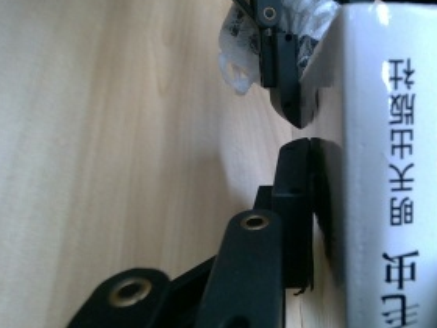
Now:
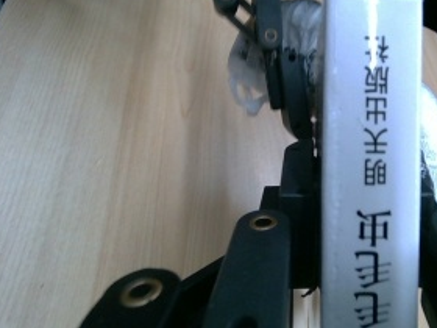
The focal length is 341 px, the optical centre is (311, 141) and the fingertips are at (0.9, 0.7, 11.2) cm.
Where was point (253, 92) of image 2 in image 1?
[243, 71]
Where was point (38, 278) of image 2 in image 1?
out of view
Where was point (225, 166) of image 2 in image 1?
[207, 151]
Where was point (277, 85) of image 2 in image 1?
[270, 64]
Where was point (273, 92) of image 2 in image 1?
[266, 72]
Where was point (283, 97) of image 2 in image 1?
[275, 77]
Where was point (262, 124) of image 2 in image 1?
[250, 105]
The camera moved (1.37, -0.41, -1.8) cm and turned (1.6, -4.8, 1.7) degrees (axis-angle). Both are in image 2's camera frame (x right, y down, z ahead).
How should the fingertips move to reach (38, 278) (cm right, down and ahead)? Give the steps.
Same point in image 1: out of view, so can't triangulate
Estimated depth ~ 16.9 cm
Right of the camera ~ -13.7 cm
Down from the camera ~ 6.9 cm
Offset = (right, down, depth) - fingertips = (-13.7, 6.9, 16.9) - (0.9, 0.7, 11.2) = (-14.6, 6.2, 5.7) cm
Between the fingers? no
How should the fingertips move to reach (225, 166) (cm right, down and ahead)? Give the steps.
Same point in image 1: (207, 151)
Lens distortion: small
Without the rotation = (207, 151) rotated by (-1.6, 4.8, -1.7) degrees = (238, 163)
Parallax in x = 238 - 225 = 13 px
Pixels from centre = 238 - 311 = -73 px
Depth = (focal length * move right - pixels from centre * move ahead) / parallax = (341 * 1.37 - (-73) * (-1.8)) / 13 = (467.17 - 131.4) / 13 = 335.77 / 13 = 25.8 cm
Right of the camera = (x - centre x) * depth / focal length = (225 - 311) * 25.8 / 341 = -6.5 cm
Down from the camera = (y - centre y) * depth / focal length = (166 - 141) * 25.8 / 341 = 1.9 cm
Offset = (right, down, depth) - fingertips = (-6.5, 1.9, 25.8) - (0.9, 0.7, 11.2) = (-7.4, 1.2, 14.6) cm
Between the fingers? no
